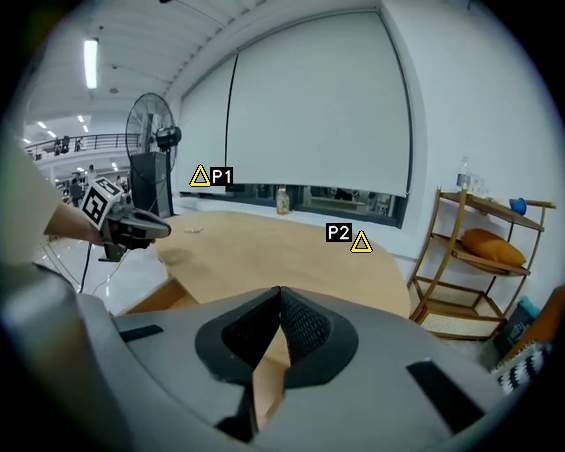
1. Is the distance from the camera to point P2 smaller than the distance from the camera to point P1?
yep
